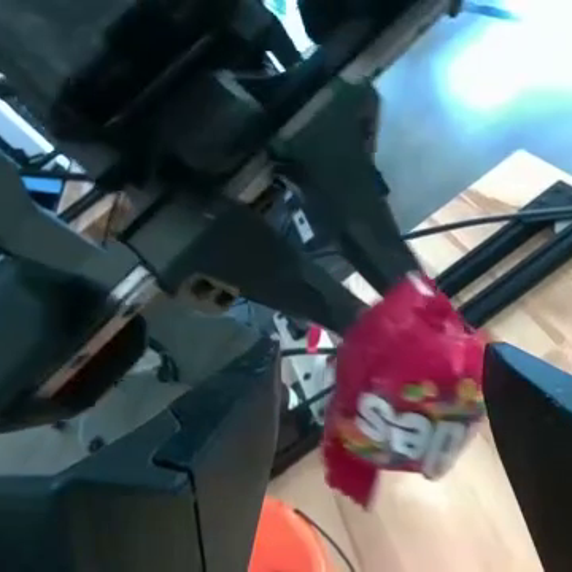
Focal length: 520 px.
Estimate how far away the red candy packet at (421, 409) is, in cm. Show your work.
Actual span ≈ 3.5 cm
Opposite edges: (338, 355), (467, 439)
Apparent span = √((467 - 338)² + (439 - 355)²) = 154 px
Distance from the camera = focal length × actual span / apparent span = 520 × 3.5 / 154 = 11.8 cm
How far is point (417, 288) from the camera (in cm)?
12.9
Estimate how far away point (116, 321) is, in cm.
14.5
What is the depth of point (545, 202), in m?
0.539
